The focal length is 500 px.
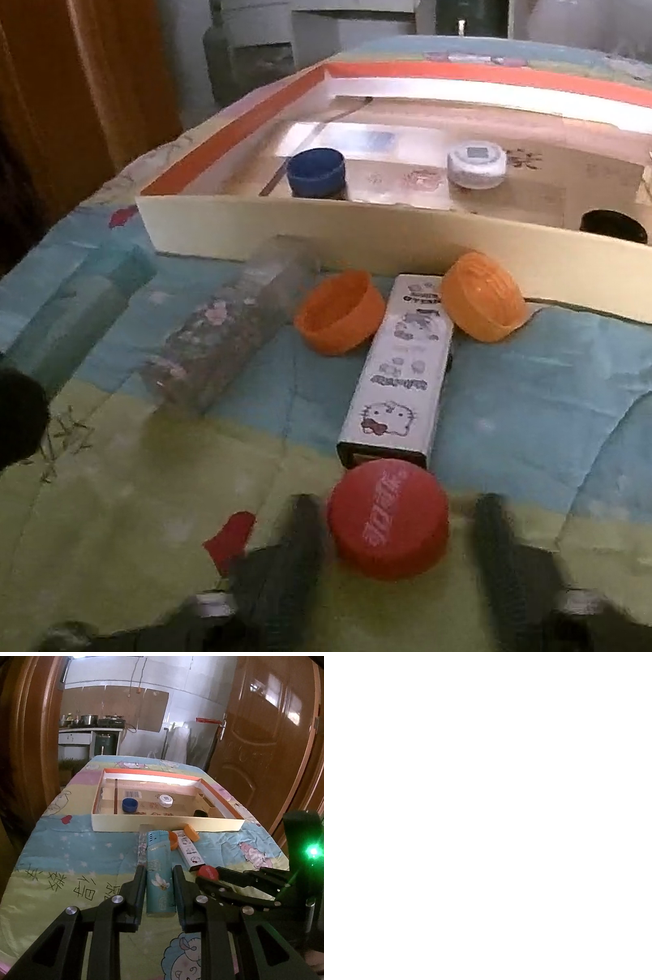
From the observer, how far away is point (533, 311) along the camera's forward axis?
16.8 cm

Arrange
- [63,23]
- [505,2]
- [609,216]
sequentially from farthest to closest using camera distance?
[505,2] → [63,23] → [609,216]

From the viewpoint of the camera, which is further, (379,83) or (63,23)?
(379,83)

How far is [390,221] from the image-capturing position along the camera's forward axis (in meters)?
0.177

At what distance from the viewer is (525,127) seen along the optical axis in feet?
0.956

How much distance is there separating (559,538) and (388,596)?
0.046 metres

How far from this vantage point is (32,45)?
24.7 centimetres

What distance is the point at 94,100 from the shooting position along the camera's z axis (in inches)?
12.01

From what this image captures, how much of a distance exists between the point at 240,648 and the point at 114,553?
78 millimetres

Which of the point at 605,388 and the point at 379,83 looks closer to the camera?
the point at 605,388

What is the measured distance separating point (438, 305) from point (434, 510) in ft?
0.250

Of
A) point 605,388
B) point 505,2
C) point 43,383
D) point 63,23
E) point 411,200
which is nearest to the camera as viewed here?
point 43,383

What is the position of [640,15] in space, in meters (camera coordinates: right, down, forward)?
(1.160, -1.289, 1.407)

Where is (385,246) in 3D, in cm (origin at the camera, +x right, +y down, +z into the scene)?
(2.1, -3.0, 18.5)

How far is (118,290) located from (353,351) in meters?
0.083

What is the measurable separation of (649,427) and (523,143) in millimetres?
196

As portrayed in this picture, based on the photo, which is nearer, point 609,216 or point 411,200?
point 609,216

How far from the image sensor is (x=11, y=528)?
136 millimetres

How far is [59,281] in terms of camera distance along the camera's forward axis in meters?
0.239

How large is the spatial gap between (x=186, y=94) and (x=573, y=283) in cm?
300.3

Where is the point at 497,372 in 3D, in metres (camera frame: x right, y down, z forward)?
(0.054, 0.014, 0.151)

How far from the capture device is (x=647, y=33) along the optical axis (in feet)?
4.703

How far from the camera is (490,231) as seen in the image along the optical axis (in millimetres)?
163
